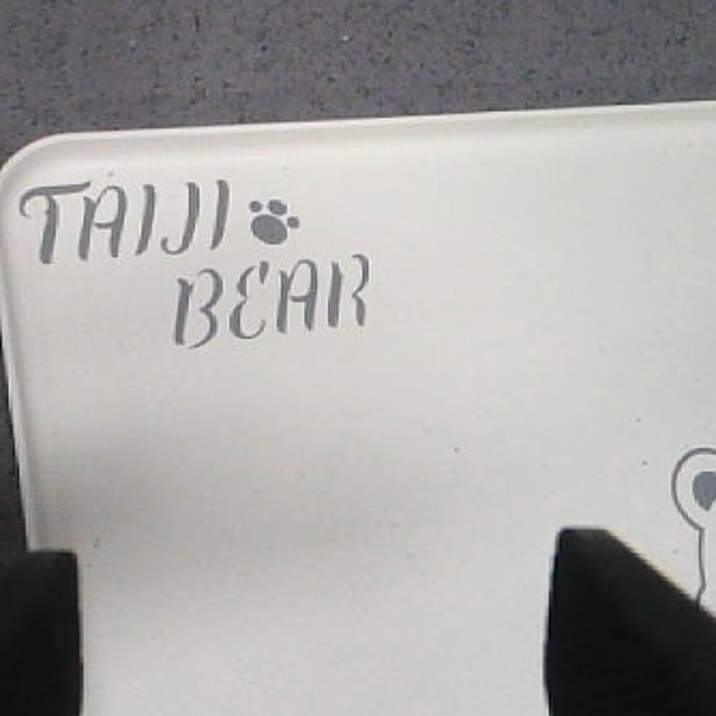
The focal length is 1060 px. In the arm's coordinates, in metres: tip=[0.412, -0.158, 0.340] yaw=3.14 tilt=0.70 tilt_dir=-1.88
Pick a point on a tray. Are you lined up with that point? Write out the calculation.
Tray: at (326, 365)
Where the gripper would land if it went straight down: (101, 635)
Error right in the picture ≈ 0.079 m
Error up in the picture ≈ 0.099 m
Picture right, in the arm's axes = (cos(yaw), sin(yaw)) = (cos(3.14), sin(3.14)) = (-1.000, 0.002)
Picture up, in the arm's axes = (-sin(yaw), cos(yaw)) = (-0.002, -1.000)
Move = error right × picture right + error up × picture up = 0.079 × (-1.000, 0.002) + 0.099 × (-0.002, -1.000) = (-0.079, -0.099) m
Target = tip + move = (0.412, -0.158) + (-0.079, -0.099) = (0.333, -0.257) m
Length of the move = √((-0.079)² + (-0.099)²) = 0.127 m
Lined up (within 0.02 m)? 0.127 ≥ 0.02, so no
